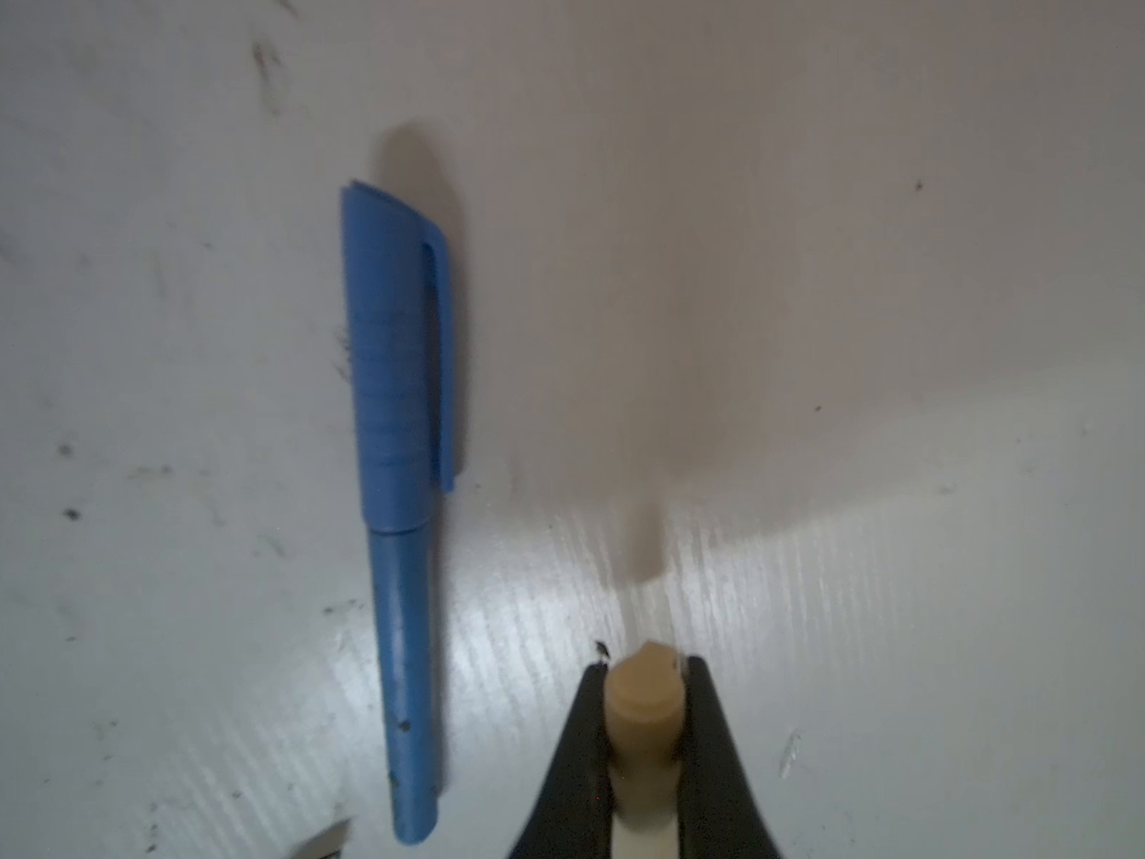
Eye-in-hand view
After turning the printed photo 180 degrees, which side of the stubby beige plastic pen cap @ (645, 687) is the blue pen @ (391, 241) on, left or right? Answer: right
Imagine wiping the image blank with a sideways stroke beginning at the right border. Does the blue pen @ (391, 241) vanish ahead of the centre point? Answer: no
